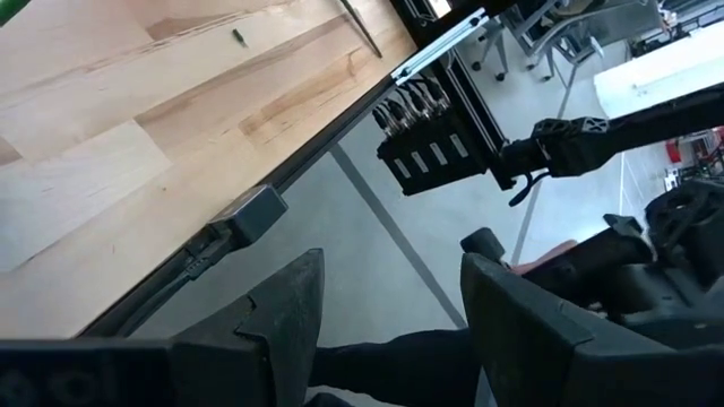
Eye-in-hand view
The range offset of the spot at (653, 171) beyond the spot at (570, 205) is 8 ft.
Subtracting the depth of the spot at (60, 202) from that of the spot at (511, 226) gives 8 ft.
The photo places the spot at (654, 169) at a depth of 20 ft.
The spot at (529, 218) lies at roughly 9 ft from the camera.
